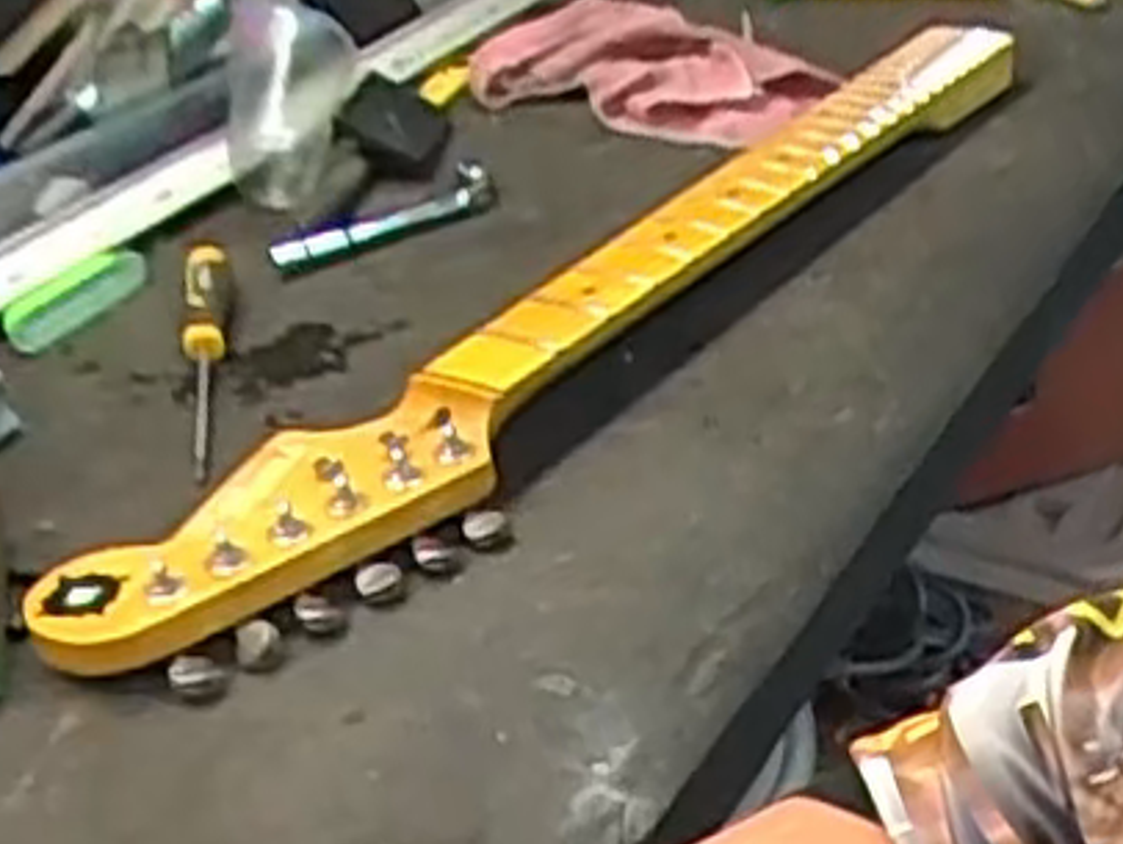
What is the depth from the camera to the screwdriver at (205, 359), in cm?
71.4
